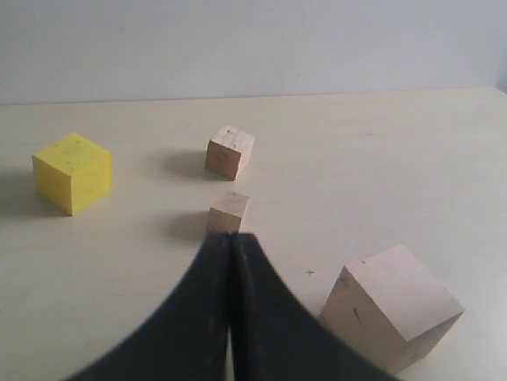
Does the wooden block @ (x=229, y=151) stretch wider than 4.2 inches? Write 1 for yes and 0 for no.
0
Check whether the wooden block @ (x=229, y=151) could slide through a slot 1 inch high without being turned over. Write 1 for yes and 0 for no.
0
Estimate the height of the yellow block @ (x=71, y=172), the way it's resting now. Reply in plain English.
It's 2.4 inches tall.
